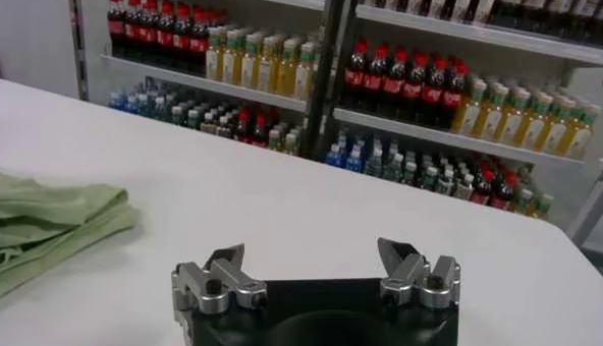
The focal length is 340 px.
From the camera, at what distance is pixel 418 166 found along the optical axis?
4.497ft

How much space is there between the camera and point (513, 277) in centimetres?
39.4

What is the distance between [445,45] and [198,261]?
137.0cm

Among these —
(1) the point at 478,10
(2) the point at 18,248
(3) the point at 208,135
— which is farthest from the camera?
(1) the point at 478,10

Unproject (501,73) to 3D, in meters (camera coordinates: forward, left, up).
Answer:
(1.404, -0.840, 0.416)

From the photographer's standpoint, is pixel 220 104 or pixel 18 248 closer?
pixel 18 248

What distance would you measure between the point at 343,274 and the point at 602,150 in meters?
1.350

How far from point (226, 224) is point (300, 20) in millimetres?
1304

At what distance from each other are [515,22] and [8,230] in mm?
1371

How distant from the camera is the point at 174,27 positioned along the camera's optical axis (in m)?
1.308

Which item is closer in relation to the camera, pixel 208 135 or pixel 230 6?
pixel 208 135

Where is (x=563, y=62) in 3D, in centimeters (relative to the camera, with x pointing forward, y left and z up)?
(135.3, -106.4, 44.8)

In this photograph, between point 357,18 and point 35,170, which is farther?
point 357,18

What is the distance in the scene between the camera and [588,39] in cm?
107.8

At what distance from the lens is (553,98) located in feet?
3.750

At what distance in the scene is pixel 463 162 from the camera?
1381 mm

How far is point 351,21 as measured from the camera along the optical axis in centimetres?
112.1

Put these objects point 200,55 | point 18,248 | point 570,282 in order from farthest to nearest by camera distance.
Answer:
point 200,55
point 570,282
point 18,248

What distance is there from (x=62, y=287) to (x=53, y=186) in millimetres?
170

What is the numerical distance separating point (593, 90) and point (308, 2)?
3.868 ft

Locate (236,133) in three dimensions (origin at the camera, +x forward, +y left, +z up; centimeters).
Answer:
(138.4, 26.4, 15.9)

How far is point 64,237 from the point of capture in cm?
33.5

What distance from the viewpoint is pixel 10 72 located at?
7.451 ft
